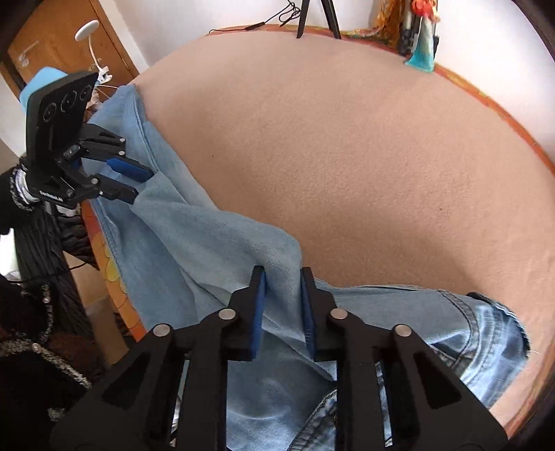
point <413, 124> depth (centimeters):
20.0
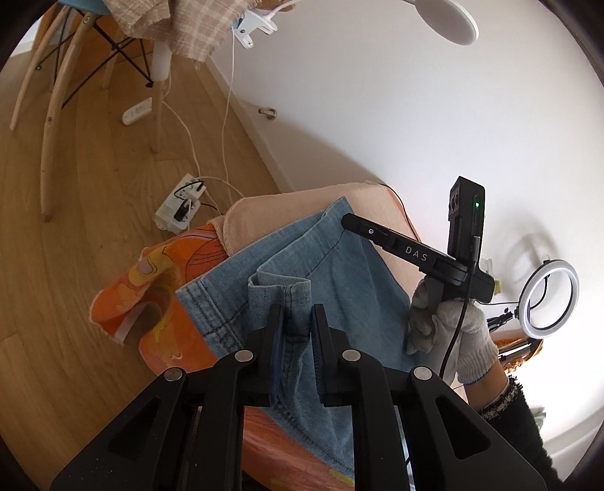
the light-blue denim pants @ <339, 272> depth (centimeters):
20.6
